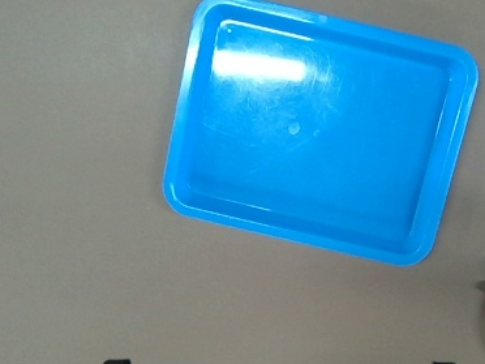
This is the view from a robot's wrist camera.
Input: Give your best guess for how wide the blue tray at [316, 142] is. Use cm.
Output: That'd be about 33.2cm.
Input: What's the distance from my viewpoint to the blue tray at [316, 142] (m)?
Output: Roughly 0.618m.
